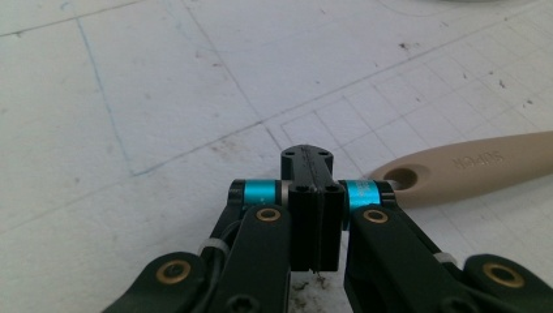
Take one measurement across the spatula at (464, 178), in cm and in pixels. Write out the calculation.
Real size ≈ 2.3 cm
Edge pixels: (458, 144), (468, 198)
Apparent size = sqrt((468 - 458)^2 + (198 - 144)^2) = 55 px
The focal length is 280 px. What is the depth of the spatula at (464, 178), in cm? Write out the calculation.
Distance = focal length * real size / apparent size = 280 * 2.3 / 55 = 11.7 cm
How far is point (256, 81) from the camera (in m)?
0.16
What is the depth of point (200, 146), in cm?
13.4
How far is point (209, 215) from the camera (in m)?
0.12
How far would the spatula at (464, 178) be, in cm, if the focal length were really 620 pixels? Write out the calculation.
Distance = focal length * real size / apparent size = 620 * 2.3 / 55 = 25.9 cm
